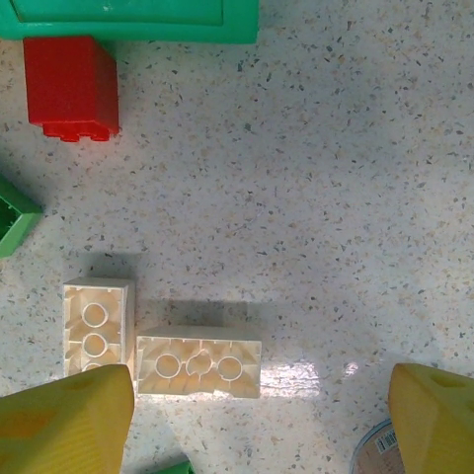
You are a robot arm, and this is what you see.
Q1. With y measured upward from the image's bottom edge, which of the red cube located at x=69, y=71 or the cream oblong brick located at x=181, y=359 comes first when sorting by y ascending?
A1. The cream oblong brick

Q2. To crop this photo so the cream oblong brick located at x=181, y=359 is cut out but the red cube located at x=69, y=71 stays in, which side should be trimmed: left or right?
A2. Right

Q3. If the red cube located at x=69, y=71 were pushed a little toward the left edge of the frame, would it get farther from the centre?
A3. Yes

